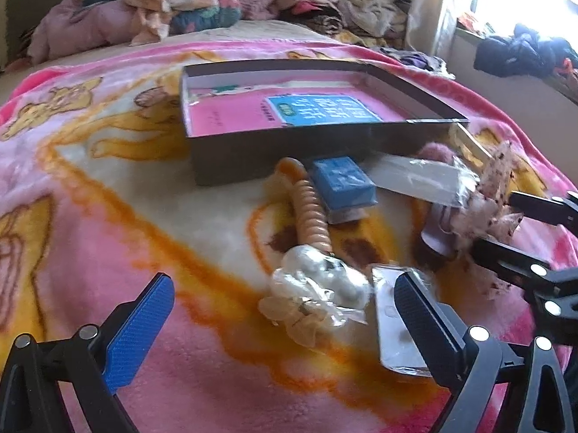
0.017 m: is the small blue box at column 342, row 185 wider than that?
Yes
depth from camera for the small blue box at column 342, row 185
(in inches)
6.3 in
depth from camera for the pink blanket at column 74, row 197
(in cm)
15.9 cm
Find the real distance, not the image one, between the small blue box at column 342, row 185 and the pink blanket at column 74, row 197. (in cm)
19.3 cm
